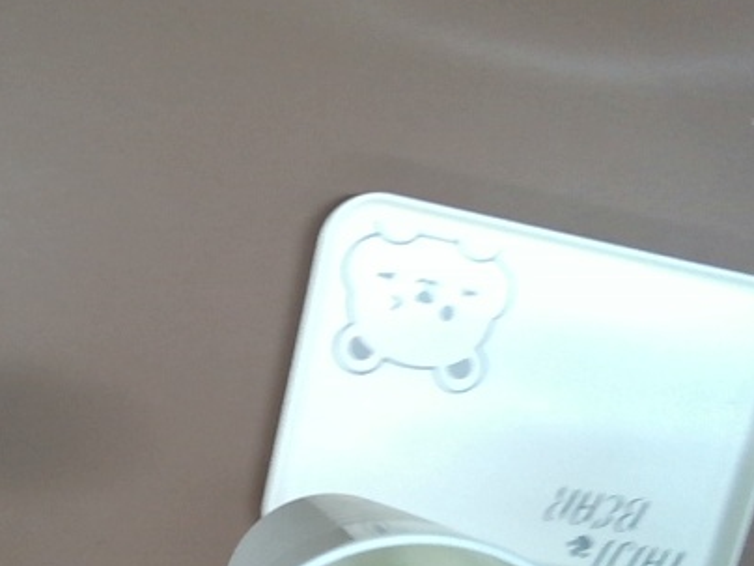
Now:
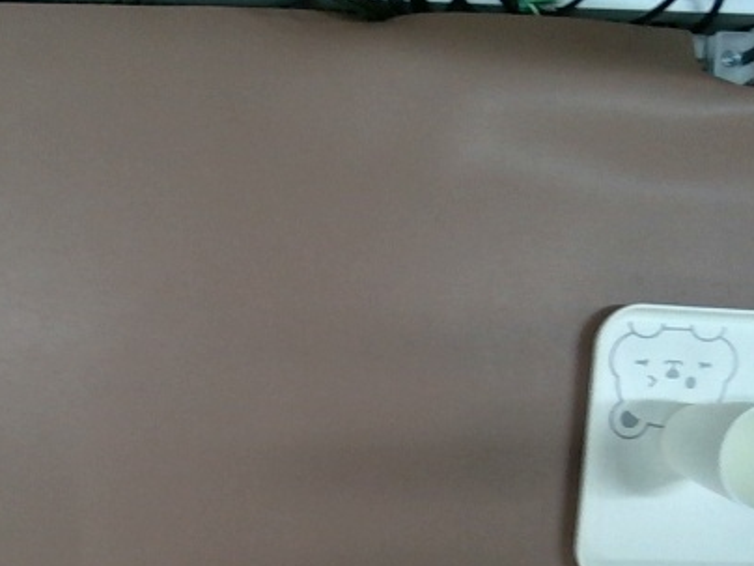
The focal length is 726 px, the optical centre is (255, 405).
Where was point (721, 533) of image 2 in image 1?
[461, 513]
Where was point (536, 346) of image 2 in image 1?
[247, 232]
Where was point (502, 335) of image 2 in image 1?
[203, 209]
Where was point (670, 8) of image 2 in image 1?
out of view
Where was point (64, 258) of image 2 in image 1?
out of view
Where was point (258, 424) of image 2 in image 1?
out of view
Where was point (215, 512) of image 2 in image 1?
out of view
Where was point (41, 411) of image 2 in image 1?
out of view
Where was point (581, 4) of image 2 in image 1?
out of view
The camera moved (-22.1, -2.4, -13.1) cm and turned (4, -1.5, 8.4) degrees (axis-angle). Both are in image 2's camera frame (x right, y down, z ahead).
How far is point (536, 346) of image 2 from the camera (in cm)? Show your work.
Same point in image 1: (247, 232)
Lens distortion: small
With the camera's turn undone = (247, 232) rotated by (-4, 1.5, -8.4) degrees = (245, 286)
Shift in x = 245 − 536 = -291 px
Pixels from centre = 245 − 255 = -10 px
Depth = (focal length × move right − pixels from centre × move ahead) ÷ shift = (726 × (-22.1) − (-10) × (-13.1)) ÷ (-291) = (-16044.6 − 131) ÷ (-291) = -16175.6 ÷ (-291) = 55.6 cm
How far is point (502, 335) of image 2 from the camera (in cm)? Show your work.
Same point in image 1: (203, 209)
Lens distortion: small
With the camera's turn undone = (203, 209) rotated by (-4, 1.5, -8.4) degrees = (199, 271)
Shift in x = 199 − 502 = -303 px
Pixels from centre = 199 − 255 = -56 px
Depth = (focal length × move right − pixels from centre × move ahead) ÷ shift = (726 × (-22.1) − (-56) × (-13.1)) ÷ (-303) = (-16044.6 − 733.6) ÷ (-303) = -16778.2 ÷ (-303) = 55.4 cm
